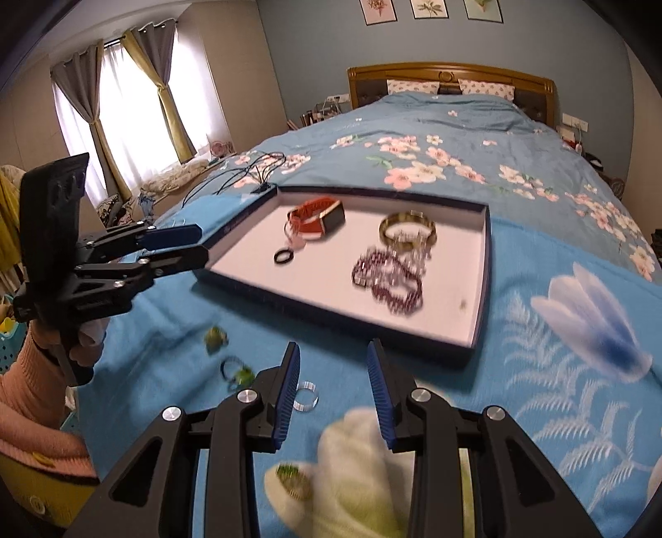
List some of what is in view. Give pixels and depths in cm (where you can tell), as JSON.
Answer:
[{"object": "dark-rimmed tray", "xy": [482, 290], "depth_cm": 16.8}, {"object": "amber bangle", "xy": [408, 228]}, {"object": "orange watch", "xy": [317, 215]}, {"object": "black ring", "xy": [284, 257]}]

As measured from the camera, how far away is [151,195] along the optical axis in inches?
65.94

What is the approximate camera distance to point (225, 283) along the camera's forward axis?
0.236m

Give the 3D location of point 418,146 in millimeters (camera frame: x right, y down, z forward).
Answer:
(266, -432, 665)

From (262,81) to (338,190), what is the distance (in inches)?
110.05

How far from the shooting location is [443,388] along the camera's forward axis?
14.3 cm

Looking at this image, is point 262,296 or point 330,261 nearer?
point 262,296

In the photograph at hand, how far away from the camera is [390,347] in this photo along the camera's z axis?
16.6 cm

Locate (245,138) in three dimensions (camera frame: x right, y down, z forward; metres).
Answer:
(-0.890, -1.527, 2.190)

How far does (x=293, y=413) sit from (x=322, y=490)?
5.6cm

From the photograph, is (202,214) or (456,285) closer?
(456,285)

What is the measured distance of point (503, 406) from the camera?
12.2 cm

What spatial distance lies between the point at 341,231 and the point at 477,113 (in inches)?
63.15

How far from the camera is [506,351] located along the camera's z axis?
0.148m

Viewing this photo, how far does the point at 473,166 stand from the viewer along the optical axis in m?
0.599

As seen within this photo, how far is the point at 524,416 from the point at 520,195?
530 mm

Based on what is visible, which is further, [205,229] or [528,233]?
[205,229]

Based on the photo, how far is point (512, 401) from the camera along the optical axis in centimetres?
12.2
